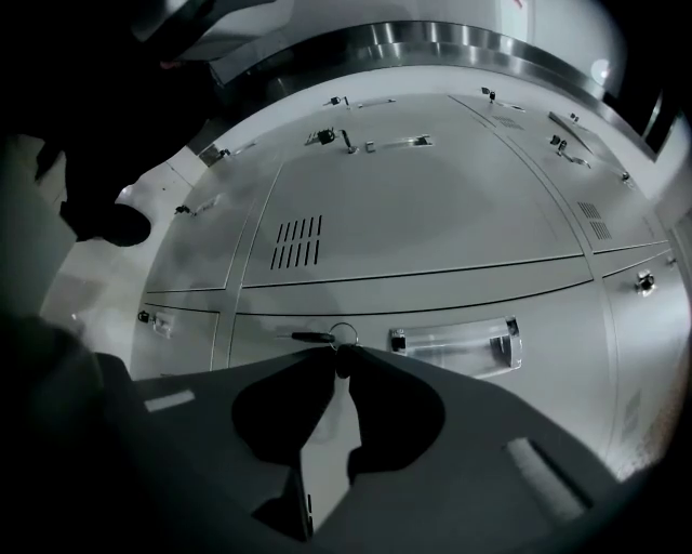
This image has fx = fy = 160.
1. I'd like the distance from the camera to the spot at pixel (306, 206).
21.5 centimeters
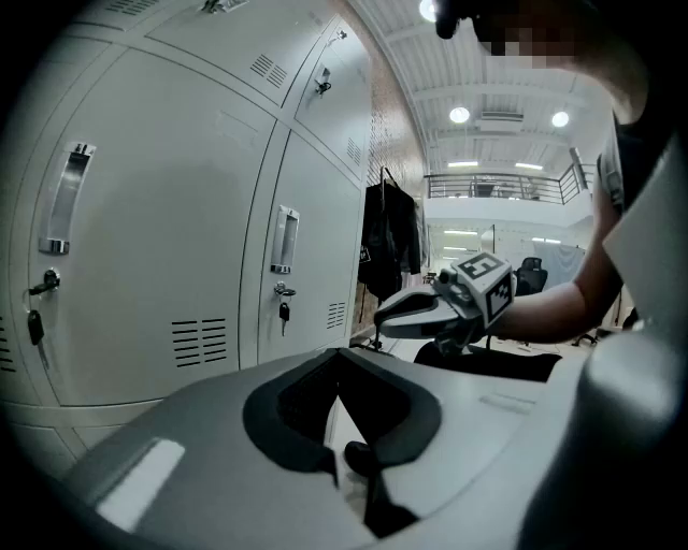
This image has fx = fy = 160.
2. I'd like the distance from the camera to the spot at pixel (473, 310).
16.0 centimeters
